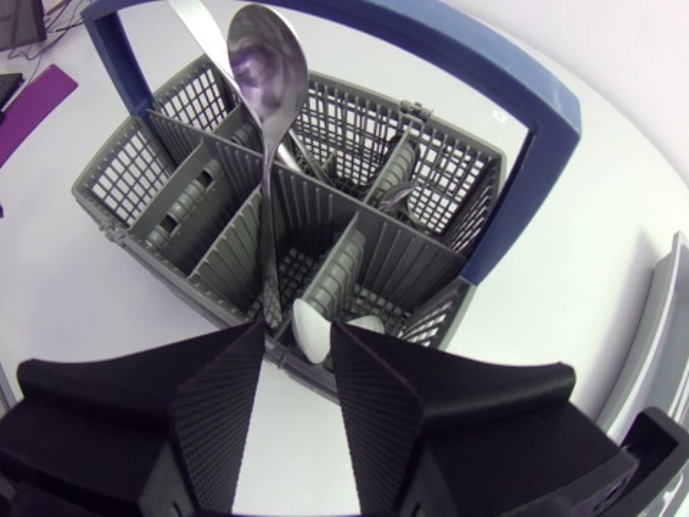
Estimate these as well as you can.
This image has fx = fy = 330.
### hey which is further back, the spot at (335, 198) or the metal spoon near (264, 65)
The spot at (335, 198)

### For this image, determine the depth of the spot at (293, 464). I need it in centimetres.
Approximately 20.3 cm

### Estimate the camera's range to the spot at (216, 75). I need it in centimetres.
Approximately 21.1 cm

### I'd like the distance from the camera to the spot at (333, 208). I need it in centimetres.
Approximately 16.6 cm

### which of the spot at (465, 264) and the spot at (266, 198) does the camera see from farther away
The spot at (266, 198)

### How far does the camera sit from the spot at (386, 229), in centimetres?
Approximately 15.4 cm

